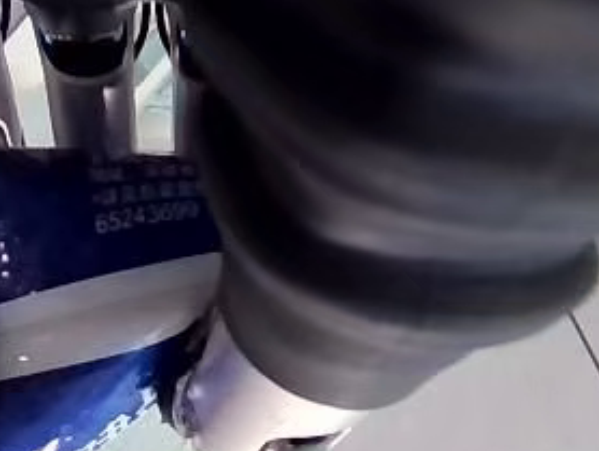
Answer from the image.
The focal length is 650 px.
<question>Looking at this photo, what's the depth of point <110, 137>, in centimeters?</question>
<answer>12.9 centimeters</answer>
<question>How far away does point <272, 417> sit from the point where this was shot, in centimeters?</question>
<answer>9.9 centimeters</answer>
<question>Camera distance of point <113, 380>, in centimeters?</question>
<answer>10.2 centimeters</answer>
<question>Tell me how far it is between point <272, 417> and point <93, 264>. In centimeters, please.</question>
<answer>3.7 centimeters</answer>
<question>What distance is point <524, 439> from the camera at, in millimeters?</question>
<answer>813 millimeters</answer>
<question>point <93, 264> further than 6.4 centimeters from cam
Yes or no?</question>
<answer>yes</answer>
